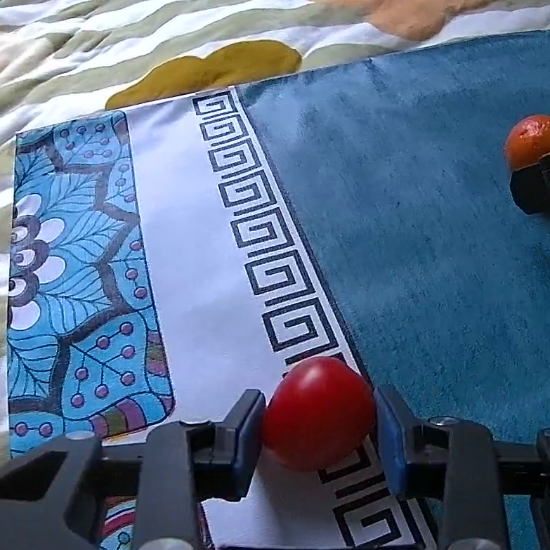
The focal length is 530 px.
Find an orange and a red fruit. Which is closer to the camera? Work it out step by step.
Orange: pixel (534, 136), depth ≈ 20.6 cm
Red fruit: pixel (319, 411), depth ≈ 13.5 cm
Depths: 13.5 < 20.6
Answer: red fruit
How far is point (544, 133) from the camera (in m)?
0.20
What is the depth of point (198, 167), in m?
0.24
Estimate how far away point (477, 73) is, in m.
0.28
